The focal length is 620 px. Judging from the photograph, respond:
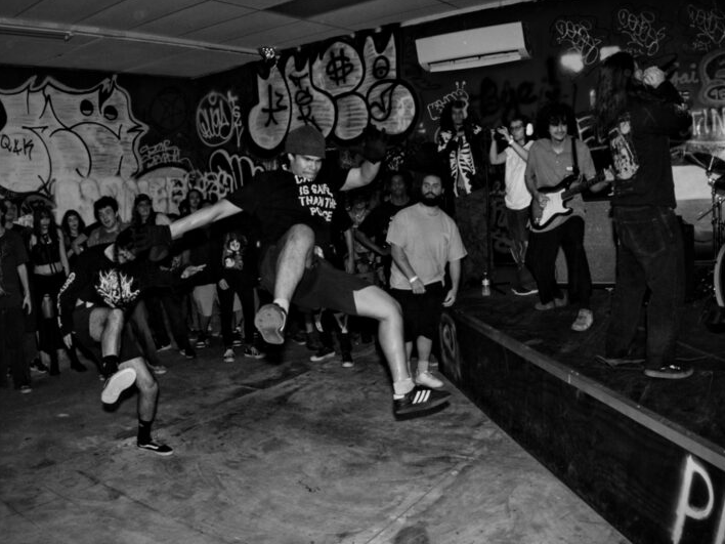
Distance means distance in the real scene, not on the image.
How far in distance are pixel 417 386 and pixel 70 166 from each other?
808 centimetres

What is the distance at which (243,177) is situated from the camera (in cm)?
1149

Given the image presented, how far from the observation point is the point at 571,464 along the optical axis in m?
4.15

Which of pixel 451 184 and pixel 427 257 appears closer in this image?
pixel 427 257

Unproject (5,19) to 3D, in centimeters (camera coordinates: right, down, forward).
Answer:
(-429, -303, 720)

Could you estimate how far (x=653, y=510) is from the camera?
3.33 meters

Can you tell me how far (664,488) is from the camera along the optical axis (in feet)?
10.7

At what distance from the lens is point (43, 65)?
9.62 m

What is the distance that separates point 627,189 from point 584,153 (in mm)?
1999

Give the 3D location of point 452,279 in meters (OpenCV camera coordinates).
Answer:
(0.84, 0.07, 5.94)

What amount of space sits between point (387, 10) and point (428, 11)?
0.60 meters

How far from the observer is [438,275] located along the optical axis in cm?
586

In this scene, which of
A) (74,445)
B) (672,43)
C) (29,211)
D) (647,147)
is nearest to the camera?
(647,147)

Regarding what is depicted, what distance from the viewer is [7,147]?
9488mm

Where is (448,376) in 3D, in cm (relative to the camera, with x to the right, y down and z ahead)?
(91, 112, 676)

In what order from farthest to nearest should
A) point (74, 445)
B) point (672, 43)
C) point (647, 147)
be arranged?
point (672, 43), point (74, 445), point (647, 147)

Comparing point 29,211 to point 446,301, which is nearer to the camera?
point 446,301

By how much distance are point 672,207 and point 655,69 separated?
891mm

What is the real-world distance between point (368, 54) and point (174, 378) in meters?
5.45

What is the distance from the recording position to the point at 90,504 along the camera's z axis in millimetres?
4312

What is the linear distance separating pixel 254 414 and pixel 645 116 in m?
4.16

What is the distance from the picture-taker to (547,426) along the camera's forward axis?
177 inches

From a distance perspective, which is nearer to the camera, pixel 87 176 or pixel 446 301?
pixel 446 301
